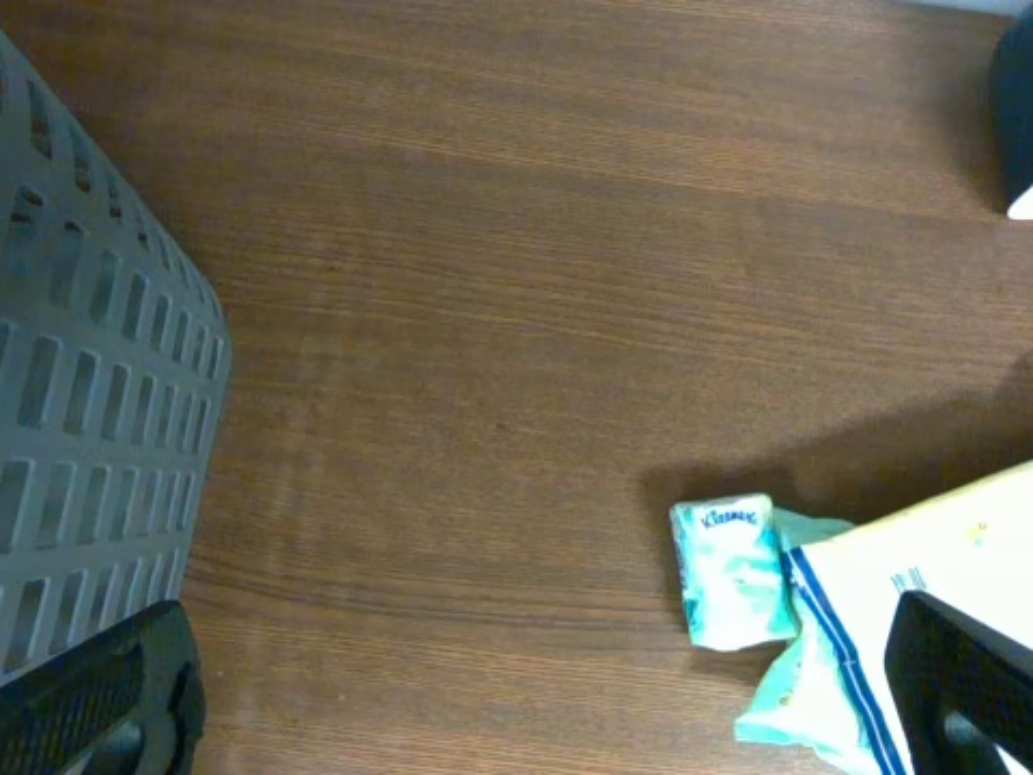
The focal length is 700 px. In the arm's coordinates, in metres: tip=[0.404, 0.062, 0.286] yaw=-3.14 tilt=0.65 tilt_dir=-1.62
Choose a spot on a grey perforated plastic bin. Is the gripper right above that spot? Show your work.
Grey perforated plastic bin: at (44, 336)
Where the gripper would land: (523, 554)
Gap right in the image ≈ -0.147 m
Gap up in the image ≈ 0.068 m
Image right, in the arm's axes = (cos(yaw), sin(yaw)) = (cos(-3.14), sin(-3.14)) = (-1.000, -0.002)
Image up, in the arm's axes = (-sin(yaw), cos(yaw)) = (0.002, -1.000)
Move = gap right × image right + gap up × image up = -0.147 × (-1.000, -0.002) + 0.068 × (0.002, -1.000) = (0.147, -0.068) m
Target = tip + move = (0.404, 0.062) + (0.147, -0.068) = (0.551, -0.006) m
Distance to move = √(0.147² + (-0.068)²) = 0.162 m
Lined up (within 0.02 m)? 0.162 ≥ 0.02, so no
